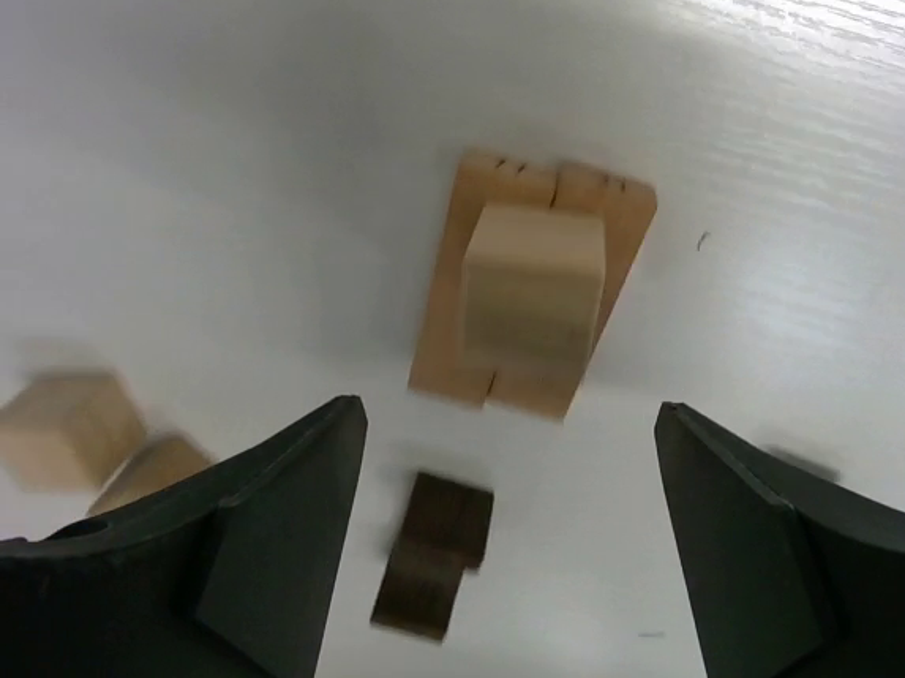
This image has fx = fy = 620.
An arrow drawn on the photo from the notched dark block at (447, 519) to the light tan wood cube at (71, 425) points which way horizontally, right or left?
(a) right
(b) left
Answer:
(b)
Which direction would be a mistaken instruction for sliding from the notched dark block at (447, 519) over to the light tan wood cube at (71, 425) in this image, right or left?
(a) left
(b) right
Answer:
(b)
